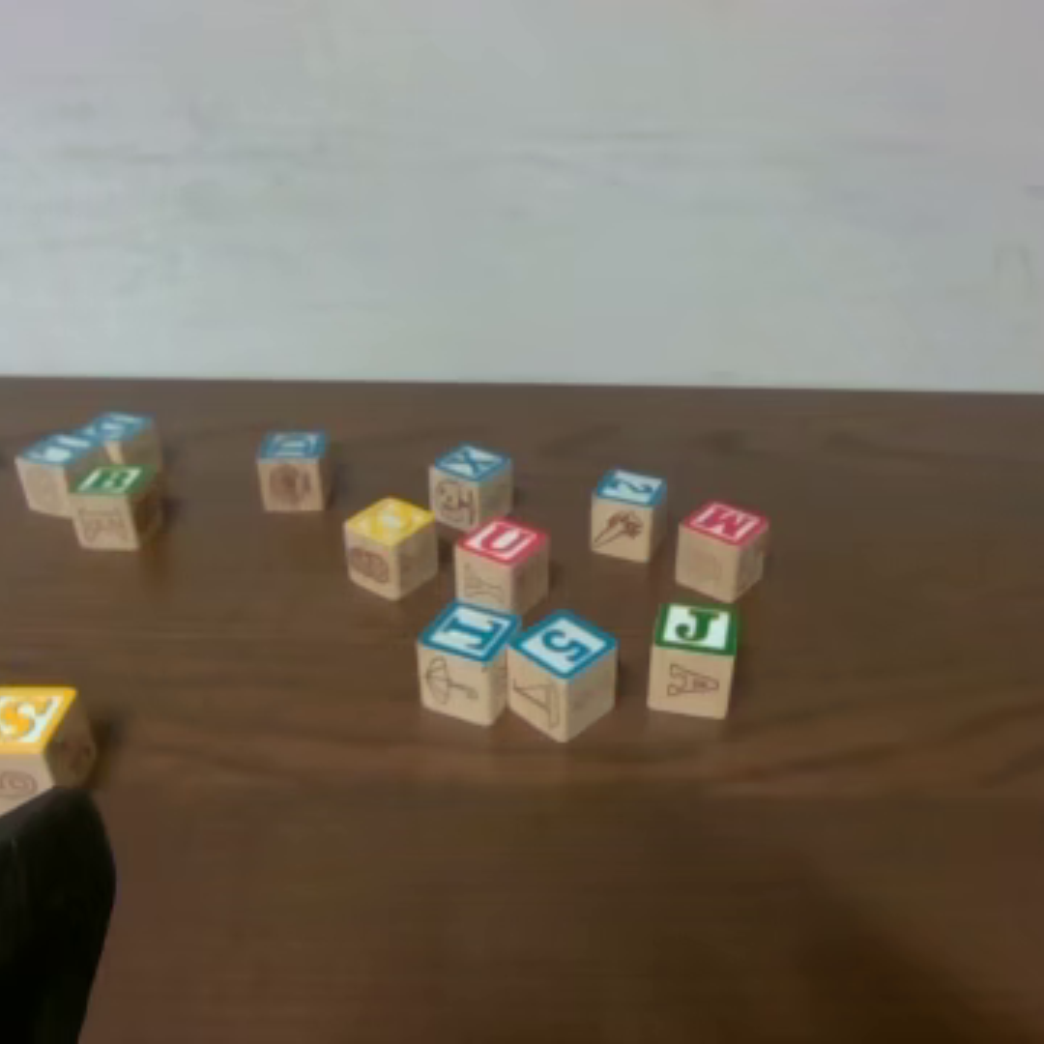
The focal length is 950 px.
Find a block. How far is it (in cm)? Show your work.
Location: (564, 653)
Endpoints: (562, 610), (562, 740)
Size in the image = 740 - 610 = 130 px
True size ≈ 4.8 cm
Depth = focal length × true size / size in the image = 950 × 4.8 / 130 = 35.1 cm
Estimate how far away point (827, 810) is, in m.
0.32
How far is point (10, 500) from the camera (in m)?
0.48
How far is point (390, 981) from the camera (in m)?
0.26
